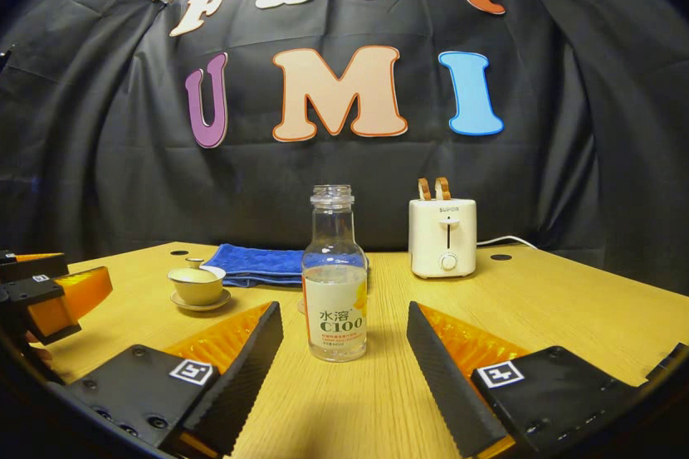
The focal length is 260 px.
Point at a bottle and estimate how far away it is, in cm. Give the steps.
Pixel: (334, 280)
Edge pixels: (301, 273), (368, 273)
Size in the image = 368 - 301 = 67 px
Real size ≈ 6.0 cm
Distance from the camera = focal length · real size / size in the image = 260 · 6.0 / 67 = 23.3 cm
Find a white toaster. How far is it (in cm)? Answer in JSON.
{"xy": [443, 236], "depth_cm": 45.3}
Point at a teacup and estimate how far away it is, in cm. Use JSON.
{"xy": [197, 286], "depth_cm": 29.3}
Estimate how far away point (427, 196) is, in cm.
53.9
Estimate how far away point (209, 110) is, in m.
0.704
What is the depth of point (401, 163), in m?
0.678
